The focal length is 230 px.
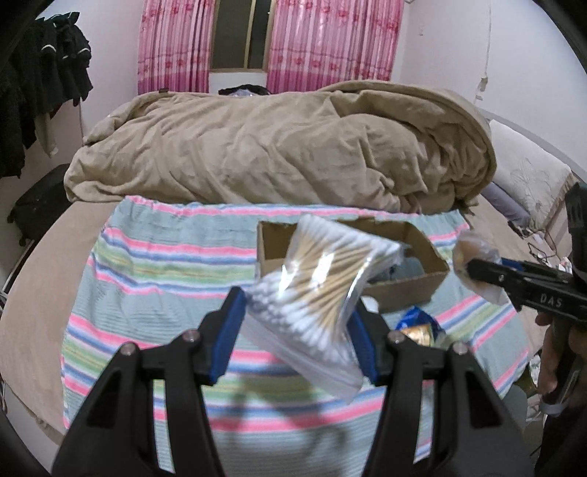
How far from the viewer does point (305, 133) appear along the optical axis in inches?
16.97

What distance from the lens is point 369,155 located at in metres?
0.43

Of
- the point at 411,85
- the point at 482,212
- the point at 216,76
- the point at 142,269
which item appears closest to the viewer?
the point at 142,269

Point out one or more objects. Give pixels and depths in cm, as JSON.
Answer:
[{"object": "snack packet", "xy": [475, 247], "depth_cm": 15.7}, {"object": "tan duvet", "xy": [286, 147], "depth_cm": 42.8}, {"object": "blue packet", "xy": [416, 319], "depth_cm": 25.0}, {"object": "striped blanket", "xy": [154, 272], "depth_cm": 29.8}, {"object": "open cardboard box", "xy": [407, 284], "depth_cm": 24.2}]

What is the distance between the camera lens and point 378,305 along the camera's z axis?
0.26m

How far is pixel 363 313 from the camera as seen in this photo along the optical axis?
0.297ft

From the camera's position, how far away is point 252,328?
112mm

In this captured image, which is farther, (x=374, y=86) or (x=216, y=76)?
(x=216, y=76)

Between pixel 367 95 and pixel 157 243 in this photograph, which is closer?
pixel 157 243

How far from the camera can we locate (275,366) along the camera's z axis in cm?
20.8

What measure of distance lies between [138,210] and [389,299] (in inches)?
16.24

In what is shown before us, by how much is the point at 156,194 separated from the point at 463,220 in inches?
28.65

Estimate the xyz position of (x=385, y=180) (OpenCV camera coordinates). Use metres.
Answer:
(0.201, -0.123, 0.447)

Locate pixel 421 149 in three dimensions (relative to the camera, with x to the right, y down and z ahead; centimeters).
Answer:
(30.1, -20.5, 43.4)

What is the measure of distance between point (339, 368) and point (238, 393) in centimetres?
14.2

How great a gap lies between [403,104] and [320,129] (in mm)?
216

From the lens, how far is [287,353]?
0.10 meters

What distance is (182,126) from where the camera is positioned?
46.1 centimetres
